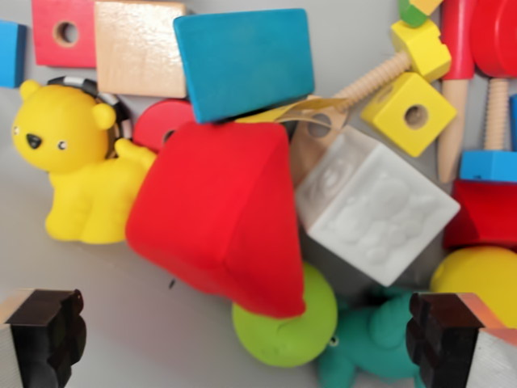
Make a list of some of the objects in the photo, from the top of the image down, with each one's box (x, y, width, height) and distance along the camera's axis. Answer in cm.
red block with hole: [32, 0, 64, 68]; 21.5 cm
natural wooden block: [95, 0, 91, 98]; 20.9 cm
blue wooden block: [174, 9, 140, 114]; 19.3 cm
yellow block with hole: [391, 19, 61, 63]; 20.3 cm
blue wooden block: [0, 20, 27, 68]; 21.8 cm
wooden toy screw: [334, 51, 78, 57]; 21.4 cm
yellow block with hole: [361, 72, 95, 85]; 22.4 cm
wooden toy screw: [485, 78, 24, 72]; 22.7 cm
yellow lion toy: [12, 80, 144, 164]; 20.2 cm
red block with hole: [132, 99, 63, 54]; 22.5 cm
red block with hole: [127, 123, 178, 195]; 16.6 cm
white embossed cube: [296, 126, 164, 160]; 19.7 cm
blue wooden block: [460, 150, 57, 33]; 21.9 cm
red block with hole: [443, 179, 74, 70]; 23.1 cm
yellow ball: [431, 247, 86, 81]; 22.1 cm
green ball: [233, 264, 105, 104]; 21.6 cm
teal rubber animal toy: [317, 293, 108, 95]; 23.4 cm

